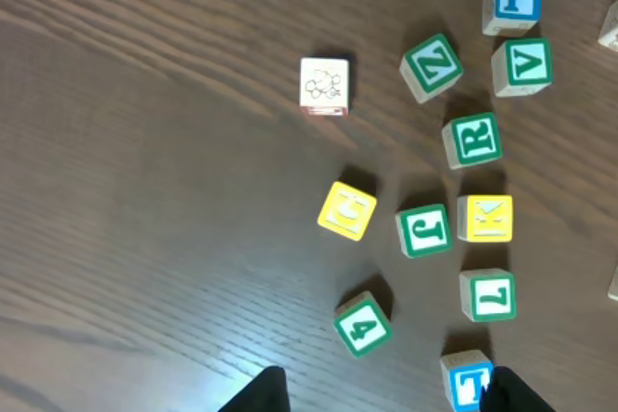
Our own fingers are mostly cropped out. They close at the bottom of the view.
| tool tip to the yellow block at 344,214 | 8.5 inches |
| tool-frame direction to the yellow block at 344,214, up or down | down |
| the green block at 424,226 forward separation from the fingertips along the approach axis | 8.2 inches |
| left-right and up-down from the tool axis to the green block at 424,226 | 1.1 inches to the right, then 2.6 inches down |
